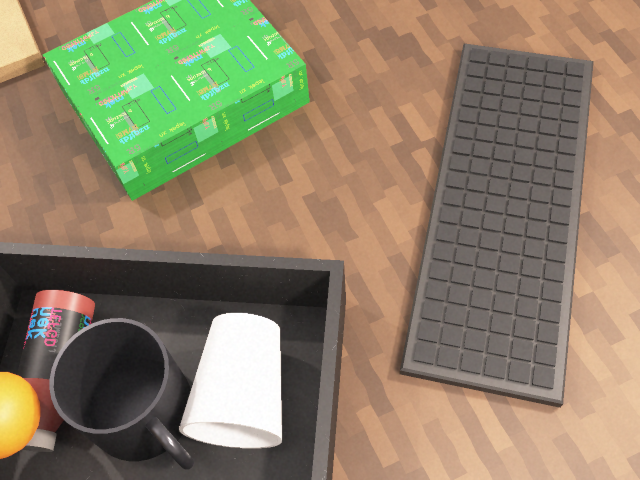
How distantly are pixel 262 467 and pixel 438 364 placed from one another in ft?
0.531

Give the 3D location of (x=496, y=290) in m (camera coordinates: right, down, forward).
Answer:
(0.149, 0.043, 0.642)

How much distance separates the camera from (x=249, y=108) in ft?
2.358

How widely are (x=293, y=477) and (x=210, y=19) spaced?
0.443 m

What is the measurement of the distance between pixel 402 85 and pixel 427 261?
0.686ft

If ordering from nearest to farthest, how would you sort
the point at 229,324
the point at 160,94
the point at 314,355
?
1. the point at 229,324
2. the point at 314,355
3. the point at 160,94

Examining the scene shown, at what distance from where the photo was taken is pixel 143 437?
55.6cm

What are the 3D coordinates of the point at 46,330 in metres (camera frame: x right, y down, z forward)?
(-0.218, 0.072, 0.604)

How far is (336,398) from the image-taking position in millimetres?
591

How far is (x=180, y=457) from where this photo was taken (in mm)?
537

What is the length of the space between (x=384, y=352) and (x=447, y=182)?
17.0cm

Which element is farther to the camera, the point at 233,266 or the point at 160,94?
the point at 160,94

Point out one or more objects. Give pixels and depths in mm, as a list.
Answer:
- cup [237,385]: 551 mm
- box [177,85]: 712 mm

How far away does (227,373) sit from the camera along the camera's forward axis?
0.557 meters

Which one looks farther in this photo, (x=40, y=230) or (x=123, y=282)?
(x=40, y=230)

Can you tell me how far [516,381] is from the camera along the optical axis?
0.604 metres

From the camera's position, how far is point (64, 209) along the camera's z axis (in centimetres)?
72.2

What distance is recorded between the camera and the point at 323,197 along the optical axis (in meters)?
0.713
